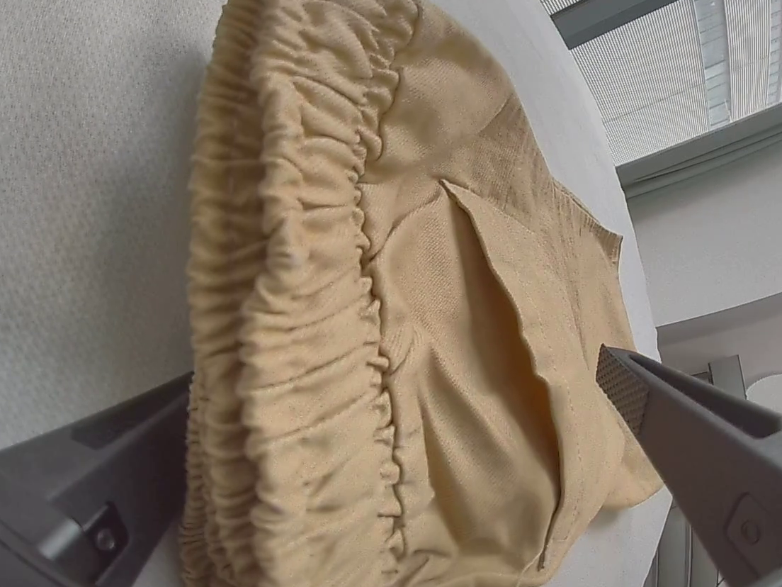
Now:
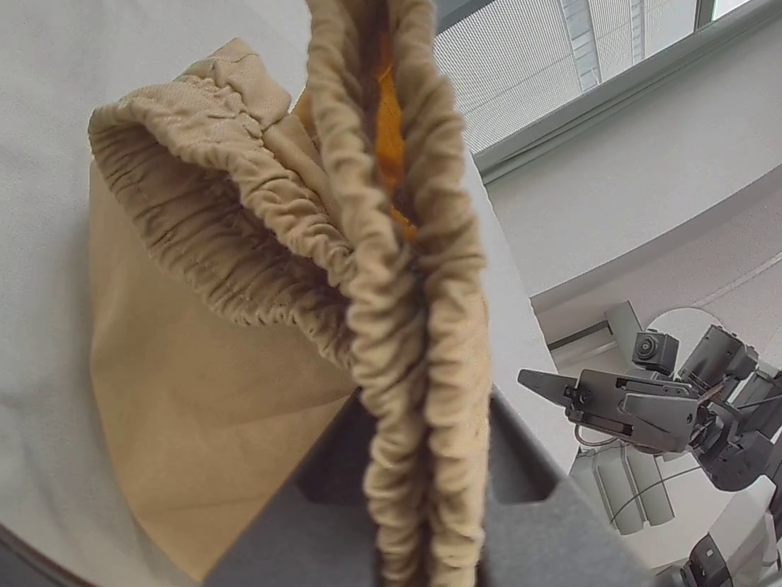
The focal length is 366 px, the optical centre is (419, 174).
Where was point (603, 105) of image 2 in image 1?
[751, 138]
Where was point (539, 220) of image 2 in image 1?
[665, 250]
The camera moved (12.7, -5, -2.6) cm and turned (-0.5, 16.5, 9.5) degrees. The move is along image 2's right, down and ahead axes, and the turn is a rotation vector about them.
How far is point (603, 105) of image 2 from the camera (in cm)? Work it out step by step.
Same point in image 1: (751, 138)
Lens distortion: too large to triangulate
Depth ≈ 190.6 cm
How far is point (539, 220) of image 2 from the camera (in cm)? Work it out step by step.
Same point in image 1: (665, 250)
Lens distortion: too large to triangulate
Depth ≈ 204.0 cm
